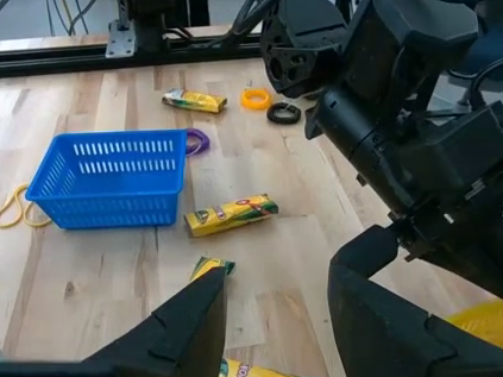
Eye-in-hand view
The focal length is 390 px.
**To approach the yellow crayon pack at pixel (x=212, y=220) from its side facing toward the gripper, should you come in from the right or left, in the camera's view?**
Right

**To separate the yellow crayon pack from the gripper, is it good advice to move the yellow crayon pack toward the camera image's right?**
No

